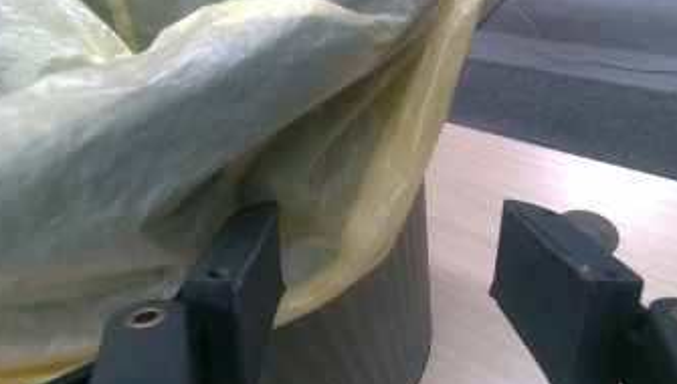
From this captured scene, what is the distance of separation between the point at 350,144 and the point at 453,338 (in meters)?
0.224

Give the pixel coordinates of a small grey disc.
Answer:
[589,225]

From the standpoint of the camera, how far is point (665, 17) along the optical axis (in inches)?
62.11

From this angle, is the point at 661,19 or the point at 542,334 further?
the point at 661,19

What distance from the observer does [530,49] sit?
5.322 ft

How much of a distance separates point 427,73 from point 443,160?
1.016 ft

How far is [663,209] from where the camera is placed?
33.8cm

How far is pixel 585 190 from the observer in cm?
36.7

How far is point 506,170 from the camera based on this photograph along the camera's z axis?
0.403m

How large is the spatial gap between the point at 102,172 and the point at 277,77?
0.046m

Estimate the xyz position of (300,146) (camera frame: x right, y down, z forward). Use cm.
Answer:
(-1.0, -1.2, 12.1)

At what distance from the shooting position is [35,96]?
0.101m

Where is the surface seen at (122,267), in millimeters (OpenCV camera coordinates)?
(-52, 18, 105)

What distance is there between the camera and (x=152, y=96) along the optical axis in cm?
7.7

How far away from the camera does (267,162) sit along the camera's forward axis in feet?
0.326

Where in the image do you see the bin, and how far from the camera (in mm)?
[356, 330], 206 mm

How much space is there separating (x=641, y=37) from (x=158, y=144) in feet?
6.196

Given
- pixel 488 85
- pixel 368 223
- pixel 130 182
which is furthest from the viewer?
pixel 488 85

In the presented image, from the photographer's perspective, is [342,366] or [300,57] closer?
[300,57]
